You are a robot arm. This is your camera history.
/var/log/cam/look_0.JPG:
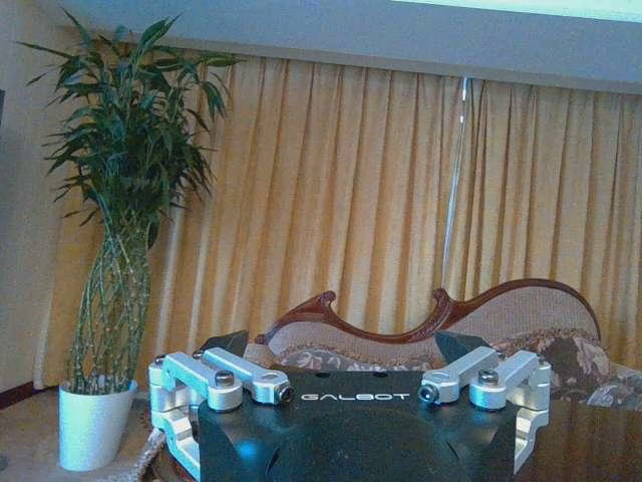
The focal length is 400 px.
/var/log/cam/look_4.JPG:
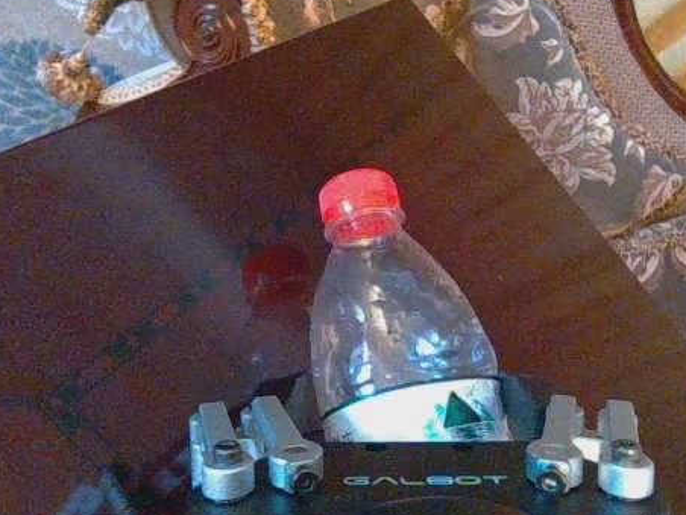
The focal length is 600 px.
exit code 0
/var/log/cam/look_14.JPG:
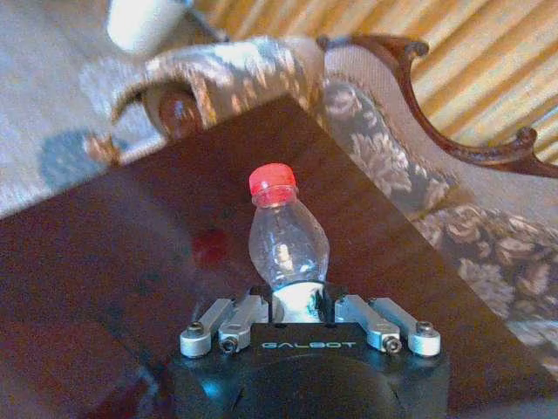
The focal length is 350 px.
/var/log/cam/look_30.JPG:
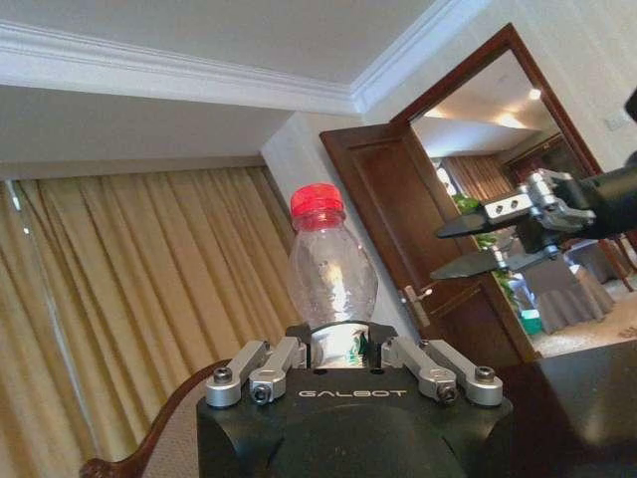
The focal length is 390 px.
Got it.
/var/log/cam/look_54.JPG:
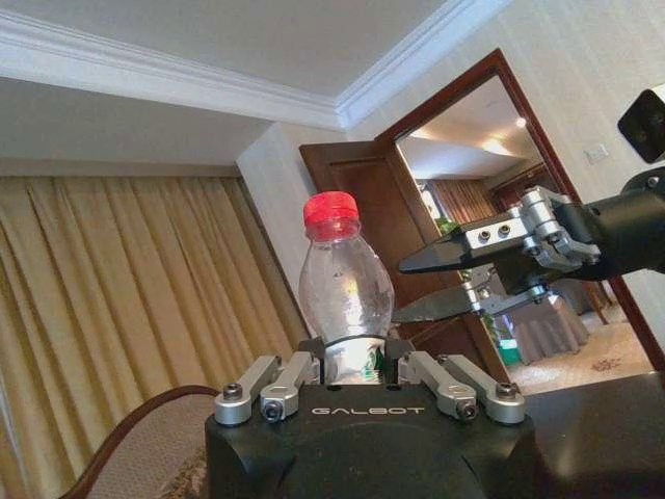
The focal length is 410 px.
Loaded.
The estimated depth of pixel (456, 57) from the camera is 2.41 metres.
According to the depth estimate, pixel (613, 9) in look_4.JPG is 1.36 metres from the camera.
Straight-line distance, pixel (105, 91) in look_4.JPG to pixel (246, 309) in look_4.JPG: 1.05 metres.
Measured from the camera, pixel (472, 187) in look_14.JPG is 1.47 metres away.
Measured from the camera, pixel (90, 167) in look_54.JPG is 2.20 metres away.
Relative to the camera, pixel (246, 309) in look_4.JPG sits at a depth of 0.24 metres.
